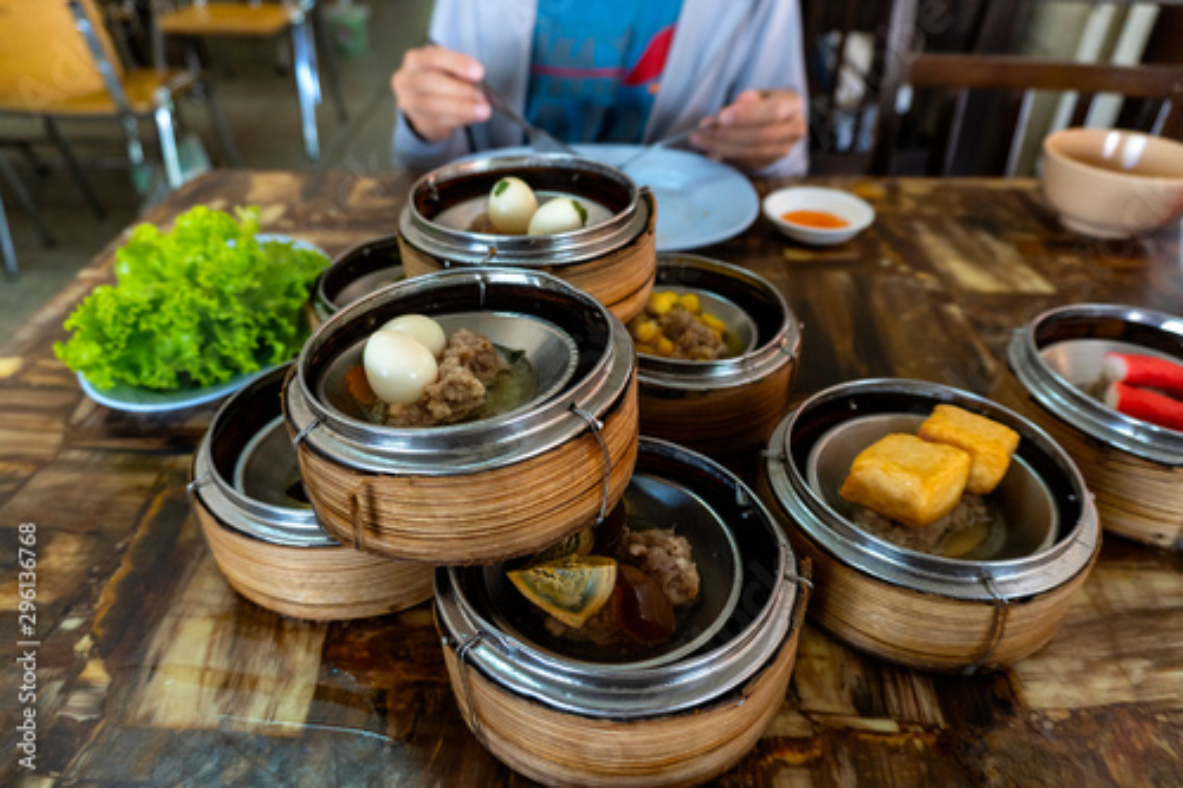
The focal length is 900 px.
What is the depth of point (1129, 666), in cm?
35.6
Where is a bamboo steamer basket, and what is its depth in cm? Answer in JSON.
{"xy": [472, 457], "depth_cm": 28.1}
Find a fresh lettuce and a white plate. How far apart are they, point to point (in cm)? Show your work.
Fresh lettuce: at (192, 306), depth ≈ 47.6 cm
White plate: at (680, 192), depth ≈ 65.7 cm
Gap across the image ≈ 29.5 cm
Depth gap = 65.7 − 47.6 = 18.1 cm
Distance = √(gap across the image² + depth gap²) = √(29.5² + 18.1²) = 34.6 cm
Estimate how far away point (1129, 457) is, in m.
0.39
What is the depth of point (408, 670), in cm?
35.0
